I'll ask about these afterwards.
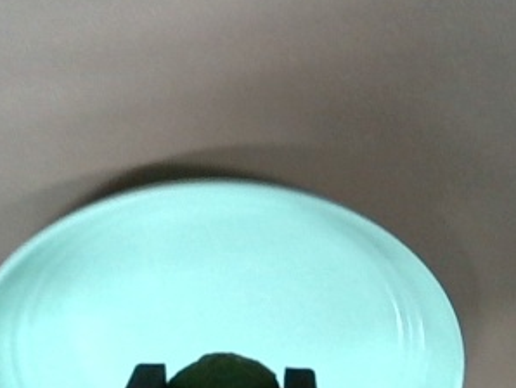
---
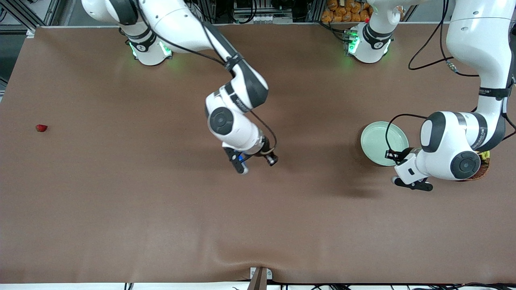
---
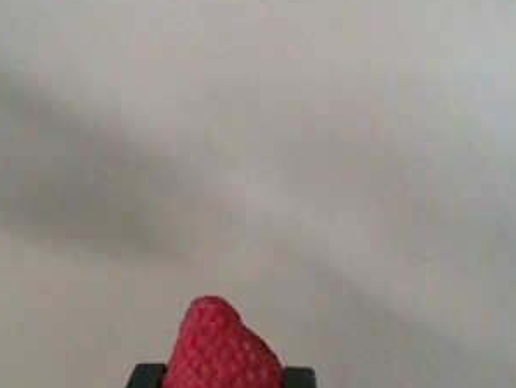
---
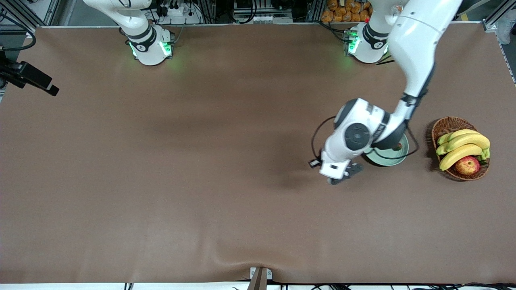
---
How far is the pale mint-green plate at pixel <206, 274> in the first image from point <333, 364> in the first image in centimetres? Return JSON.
{"result_cm": 7.1}

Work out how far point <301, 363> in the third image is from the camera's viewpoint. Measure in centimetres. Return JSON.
{"result_cm": 24.9}

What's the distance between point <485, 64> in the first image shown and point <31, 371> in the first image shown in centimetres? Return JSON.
{"result_cm": 21.3}

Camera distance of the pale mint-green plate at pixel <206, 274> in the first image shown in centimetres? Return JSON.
{"result_cm": 26.4}

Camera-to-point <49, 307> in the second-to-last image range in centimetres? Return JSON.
{"result_cm": 24.5}

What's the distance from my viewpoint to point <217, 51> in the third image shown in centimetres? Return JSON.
{"result_cm": 21.6}

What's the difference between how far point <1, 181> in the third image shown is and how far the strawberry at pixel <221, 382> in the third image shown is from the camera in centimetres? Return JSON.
{"result_cm": 8.9}

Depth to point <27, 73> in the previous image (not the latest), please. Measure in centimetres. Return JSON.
{"result_cm": 22.0}

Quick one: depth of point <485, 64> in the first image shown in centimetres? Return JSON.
{"result_cm": 22.9}

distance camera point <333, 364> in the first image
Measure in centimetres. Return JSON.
{"result_cm": 28.8}

